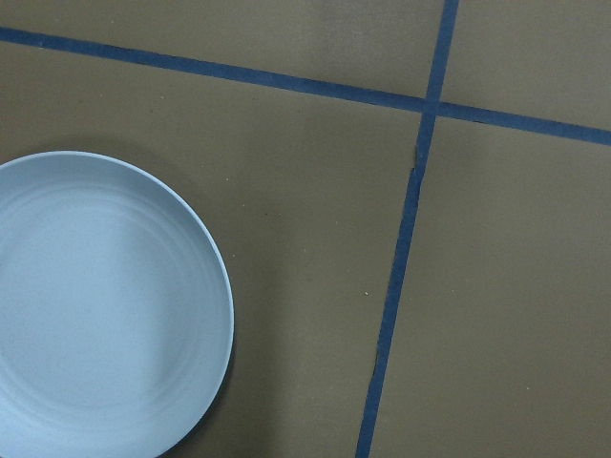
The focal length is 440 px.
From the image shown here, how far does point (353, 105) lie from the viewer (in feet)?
1.05

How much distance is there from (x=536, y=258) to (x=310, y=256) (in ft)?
0.54

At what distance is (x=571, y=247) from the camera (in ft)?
1.05

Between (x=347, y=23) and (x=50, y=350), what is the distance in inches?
12.88

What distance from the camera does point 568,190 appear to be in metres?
0.32

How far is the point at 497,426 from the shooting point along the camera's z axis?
0.33 metres

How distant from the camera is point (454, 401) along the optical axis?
1.083 ft

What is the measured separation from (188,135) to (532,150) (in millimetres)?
250

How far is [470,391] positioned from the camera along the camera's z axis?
1.080ft

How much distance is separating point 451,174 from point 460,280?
78 millimetres

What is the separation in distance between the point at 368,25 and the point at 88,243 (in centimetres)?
25.9

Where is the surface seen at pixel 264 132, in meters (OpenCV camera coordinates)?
(-0.031, -0.070, 0.323)

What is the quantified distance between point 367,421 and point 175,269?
0.601 feet

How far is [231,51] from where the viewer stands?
321 mm

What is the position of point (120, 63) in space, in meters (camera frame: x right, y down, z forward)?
(-0.137, -0.121, 0.324)

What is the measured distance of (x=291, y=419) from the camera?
335mm

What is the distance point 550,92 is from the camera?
315 millimetres

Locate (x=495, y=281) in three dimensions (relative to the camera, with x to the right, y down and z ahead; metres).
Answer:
(0.138, 0.039, 0.324)
